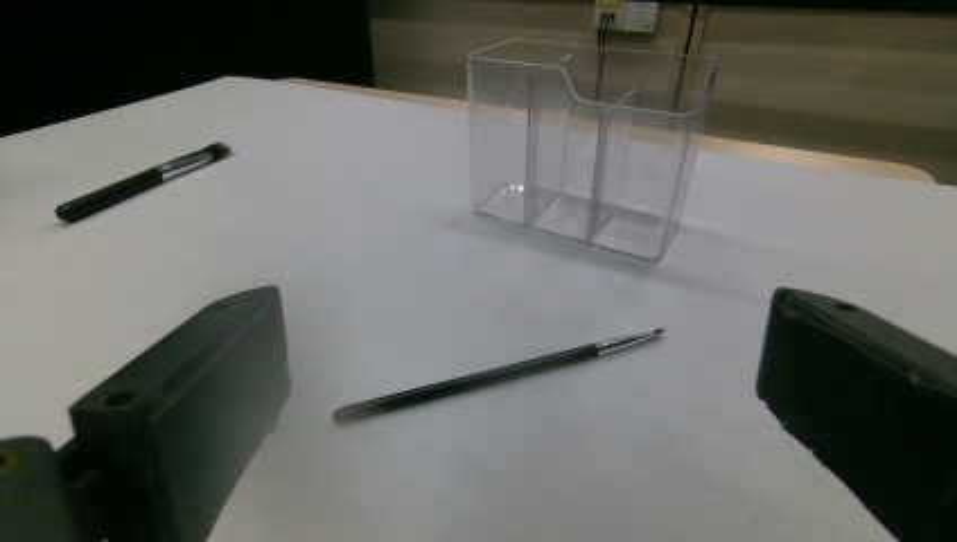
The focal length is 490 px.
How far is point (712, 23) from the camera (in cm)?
130.3
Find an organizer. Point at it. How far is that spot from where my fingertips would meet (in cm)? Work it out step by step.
Where the fingertips would meet: pixel (516, 298), depth ≈ 11.2 cm
Organizer: pixel (585, 114), depth ≈ 25.3 cm
Ahead = object depth - fingertip depth = 25.3 - 11.2 = 14.1 cm
Right of the fingertips ≈ 4.7 cm
Down from the fingertips ≈ -8.7 cm
Distance = √(ahead² + right² + down²) = √(14.1² + 4.7² + (-8.7)²) = 17.2 cm
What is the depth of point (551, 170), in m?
0.281
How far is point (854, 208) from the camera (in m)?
0.324
